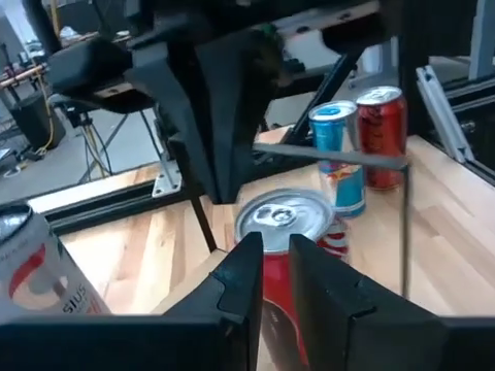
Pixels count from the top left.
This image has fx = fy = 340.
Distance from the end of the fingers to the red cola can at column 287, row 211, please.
about 7.4 centimeters
